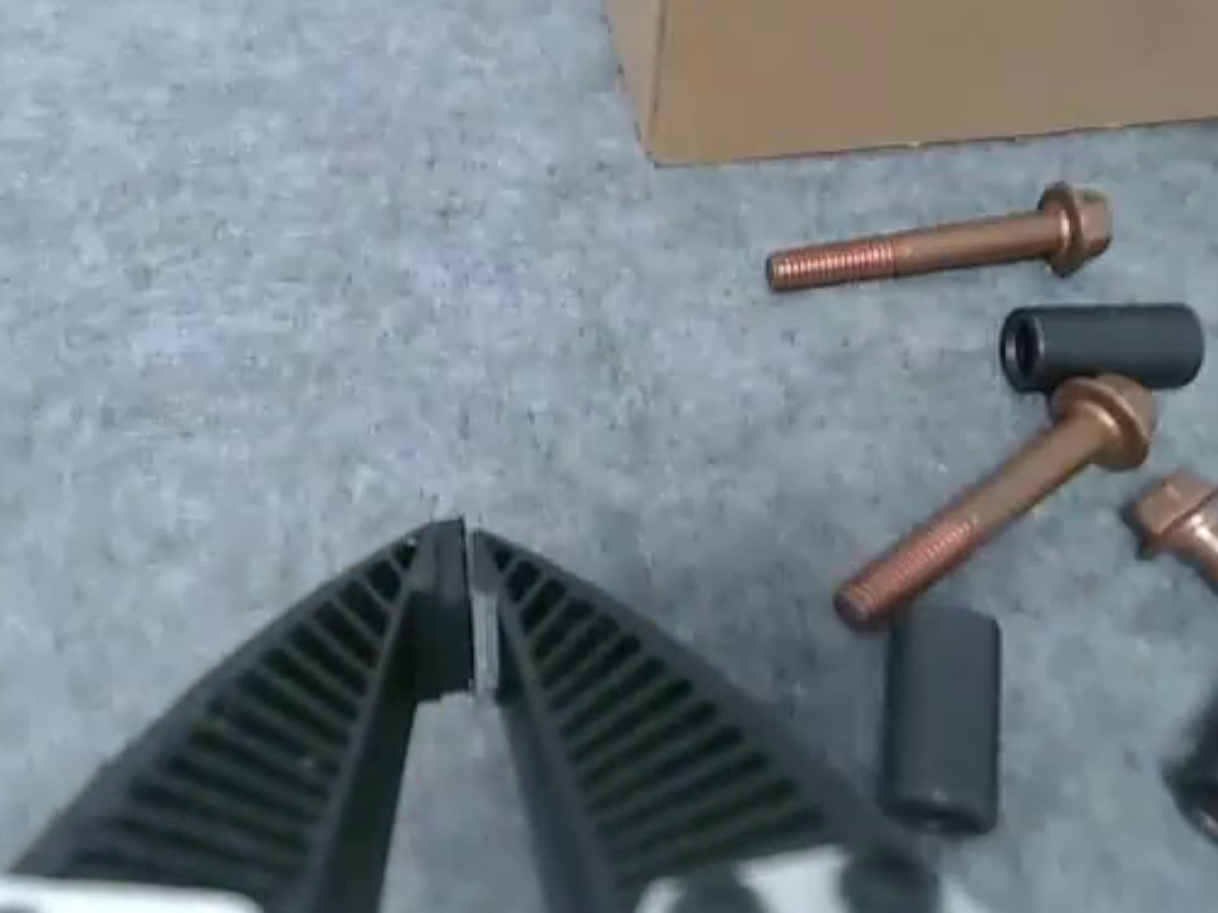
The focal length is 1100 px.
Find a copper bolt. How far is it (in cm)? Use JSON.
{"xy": [1104, 416], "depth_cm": 21.4}
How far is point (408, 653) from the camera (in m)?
0.12
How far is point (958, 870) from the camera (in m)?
0.18
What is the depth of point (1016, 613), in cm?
20.4
